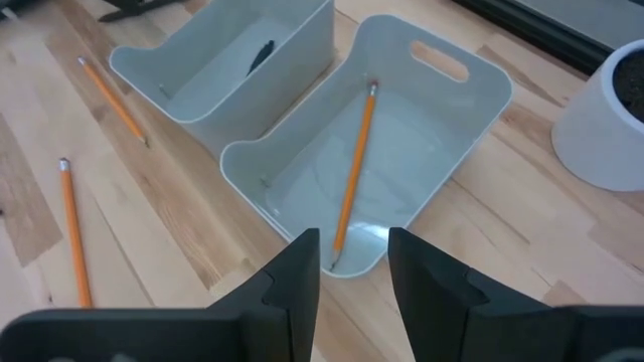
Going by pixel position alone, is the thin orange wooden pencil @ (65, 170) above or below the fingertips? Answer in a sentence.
In the image, the thin orange wooden pencil @ (65, 170) is above the fingertips.
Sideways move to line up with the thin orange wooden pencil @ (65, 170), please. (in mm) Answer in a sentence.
The side-to-side move that centers the gripper on the thin orange wooden pencil @ (65, 170) is 292 mm to the left.
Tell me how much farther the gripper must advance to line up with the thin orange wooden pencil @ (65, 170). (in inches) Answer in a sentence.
Ignoring sideways offset, the thin orange wooden pencil @ (65, 170) is ahead of the fingertips along the gripper's pointing direction by 9.4 in.
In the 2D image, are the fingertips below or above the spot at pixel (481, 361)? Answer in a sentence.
The fingertips appear above the spot at pixel (481, 361) in the 2D image.
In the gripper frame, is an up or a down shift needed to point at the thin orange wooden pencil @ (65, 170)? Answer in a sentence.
In gripper coordinates, pointing straight at the thin orange wooden pencil @ (65, 170) requires the gripper to move down.
